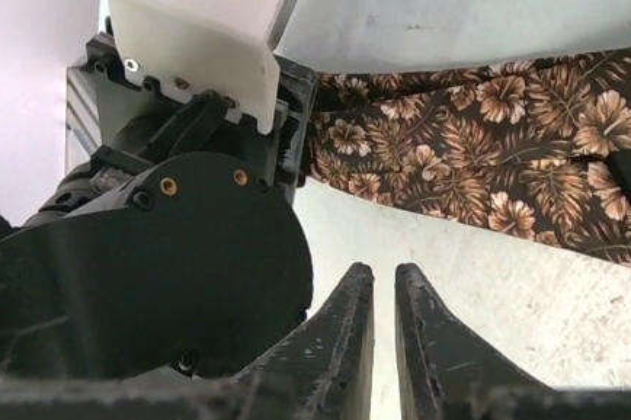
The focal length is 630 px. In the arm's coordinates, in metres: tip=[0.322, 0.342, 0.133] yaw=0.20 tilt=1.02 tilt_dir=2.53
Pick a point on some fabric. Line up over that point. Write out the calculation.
Fabric: pixel (489, 147)
Where the gripper would land: (624, 200)
Gap right in the picture ≈ -0.058 m
Gap up in the picture ≈ 0.014 m
Picture right, in the arm's axes = (cos(yaw), sin(yaw)) = (cos(0.20), sin(0.20)) = (0.980, 0.199)
Picture up, in the arm's axes = (-sin(yaw), cos(yaw)) = (-0.199, 0.980)
Move = gap right × picture right + gap up × picture up = -0.058 × (0.980, 0.199) + 0.014 × (-0.199, 0.980) = (-0.060, 0.002) m
Target = tip + move = (0.322, 0.342) + (-0.060, 0.002) = (0.262, 0.344) m
Distance to move = √((-0.060)² + 0.002²) = 0.060 m
Lined up already (within 0.02 m)? 0.060 ≥ 0.02, so no
